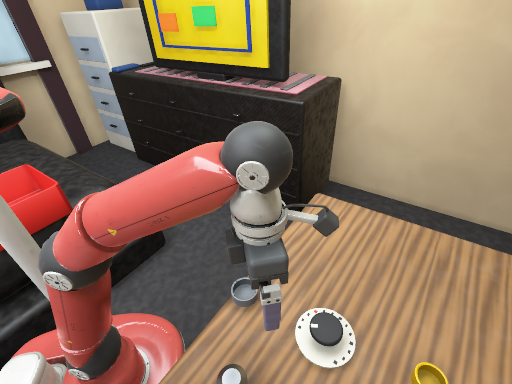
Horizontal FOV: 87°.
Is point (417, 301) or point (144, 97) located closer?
point (417, 301)

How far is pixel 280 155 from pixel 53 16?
3320 mm

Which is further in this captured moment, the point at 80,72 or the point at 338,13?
the point at 80,72

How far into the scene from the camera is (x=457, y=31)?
1400mm

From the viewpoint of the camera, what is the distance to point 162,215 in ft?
0.997

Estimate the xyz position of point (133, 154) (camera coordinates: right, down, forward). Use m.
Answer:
(-1.315, -0.402, 2.908)

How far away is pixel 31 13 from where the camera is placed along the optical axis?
231.2cm

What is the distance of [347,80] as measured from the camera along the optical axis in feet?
5.999

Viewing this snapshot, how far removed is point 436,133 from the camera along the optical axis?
5.537 feet

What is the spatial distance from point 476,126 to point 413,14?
28.40 inches

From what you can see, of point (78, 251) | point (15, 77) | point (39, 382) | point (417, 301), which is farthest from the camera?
point (15, 77)

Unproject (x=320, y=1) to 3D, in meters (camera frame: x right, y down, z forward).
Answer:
(0.401, -1.183, 1.683)

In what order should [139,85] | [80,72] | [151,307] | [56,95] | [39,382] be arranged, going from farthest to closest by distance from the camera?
[80,72], [56,95], [139,85], [151,307], [39,382]

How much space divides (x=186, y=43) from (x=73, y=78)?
1.744 m

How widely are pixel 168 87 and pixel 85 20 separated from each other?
1067 mm

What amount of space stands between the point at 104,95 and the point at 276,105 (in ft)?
6.668

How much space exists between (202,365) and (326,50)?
6.264 ft

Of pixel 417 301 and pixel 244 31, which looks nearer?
pixel 417 301

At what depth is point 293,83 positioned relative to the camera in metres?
1.636

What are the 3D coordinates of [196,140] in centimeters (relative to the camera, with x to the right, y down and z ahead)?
(-45.8, -39.7, 208.7)

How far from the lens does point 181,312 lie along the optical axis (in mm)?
1406

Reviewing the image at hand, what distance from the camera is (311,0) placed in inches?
67.27

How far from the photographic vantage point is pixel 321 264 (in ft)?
2.135
